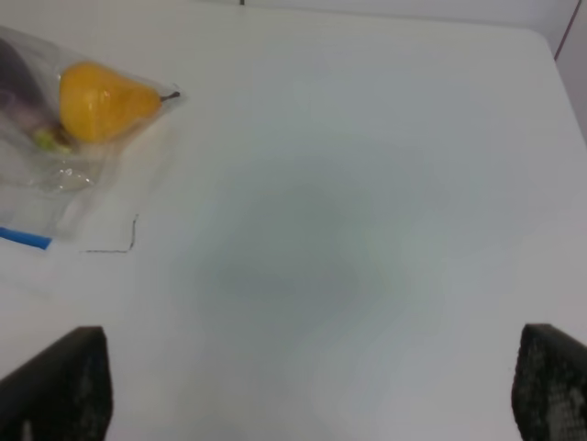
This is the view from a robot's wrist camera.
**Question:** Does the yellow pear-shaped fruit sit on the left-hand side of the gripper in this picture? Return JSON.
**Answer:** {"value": true}

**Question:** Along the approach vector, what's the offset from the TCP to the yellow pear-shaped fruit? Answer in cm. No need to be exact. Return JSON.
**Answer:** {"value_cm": 41}

